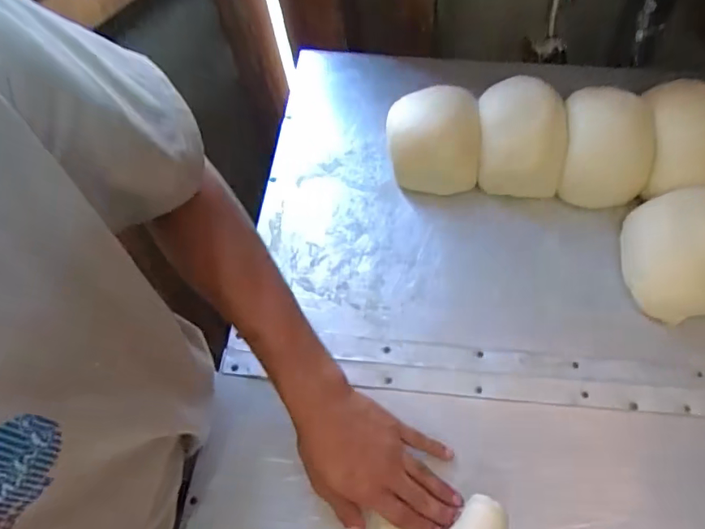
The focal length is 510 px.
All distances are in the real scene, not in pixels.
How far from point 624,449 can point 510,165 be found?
1.011 ft

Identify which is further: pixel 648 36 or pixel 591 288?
pixel 648 36

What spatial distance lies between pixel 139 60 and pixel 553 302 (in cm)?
43.0

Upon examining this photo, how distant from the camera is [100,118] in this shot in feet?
0.880

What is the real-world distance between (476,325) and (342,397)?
0.179 metres

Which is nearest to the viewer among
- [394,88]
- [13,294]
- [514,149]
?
[13,294]

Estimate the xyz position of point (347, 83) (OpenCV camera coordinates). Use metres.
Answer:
(-0.005, -0.239, 0.671)

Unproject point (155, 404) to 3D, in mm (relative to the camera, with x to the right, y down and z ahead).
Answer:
(-116, 83, 309)

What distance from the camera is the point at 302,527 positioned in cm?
43.7

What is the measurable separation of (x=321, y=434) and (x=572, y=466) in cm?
22.9

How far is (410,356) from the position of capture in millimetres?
501

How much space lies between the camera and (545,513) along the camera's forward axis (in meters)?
0.423

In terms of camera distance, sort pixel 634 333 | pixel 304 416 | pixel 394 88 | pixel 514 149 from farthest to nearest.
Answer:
1. pixel 394 88
2. pixel 514 149
3. pixel 634 333
4. pixel 304 416

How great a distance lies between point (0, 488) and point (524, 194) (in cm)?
52.0

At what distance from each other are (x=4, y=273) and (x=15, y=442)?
6.9cm

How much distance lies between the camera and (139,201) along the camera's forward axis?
0.320 meters

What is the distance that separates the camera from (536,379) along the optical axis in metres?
0.478

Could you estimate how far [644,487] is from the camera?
0.428 meters

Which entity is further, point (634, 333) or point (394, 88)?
point (394, 88)

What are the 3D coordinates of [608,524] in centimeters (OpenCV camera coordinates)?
(21.7, 22.1, 41.5)

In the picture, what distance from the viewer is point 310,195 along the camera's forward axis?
602 millimetres

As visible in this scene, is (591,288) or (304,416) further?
(591,288)

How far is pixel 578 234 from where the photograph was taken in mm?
544
